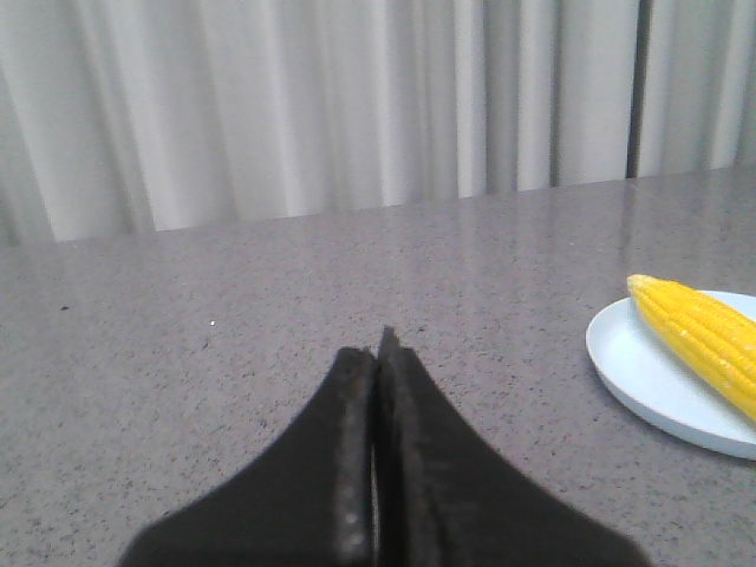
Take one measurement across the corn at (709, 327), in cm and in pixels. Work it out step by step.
True size ~ 5.0 cm
Edges: (682, 360), (728, 306)
Apparent size = sqrt((728 - 682)**2 + (360 - 306)**2) = 71 px
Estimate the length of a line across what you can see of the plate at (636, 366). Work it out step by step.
True size ~ 13.2 cm
Edges: (593, 318), (730, 455)
Apparent size = sqrt((730 - 593)**2 + (455 - 318)**2) = 194 px
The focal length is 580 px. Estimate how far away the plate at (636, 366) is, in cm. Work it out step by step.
Depth = focal length * true size / apparent size = 580 * 13.2 / 194 = 39.5 cm
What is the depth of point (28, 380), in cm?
46.2
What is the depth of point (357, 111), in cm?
75.7
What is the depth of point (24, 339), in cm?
52.6
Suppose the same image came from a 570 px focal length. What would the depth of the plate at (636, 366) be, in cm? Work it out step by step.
Depth = focal length * true size / apparent size = 570 * 13.2 / 194 = 38.8 cm
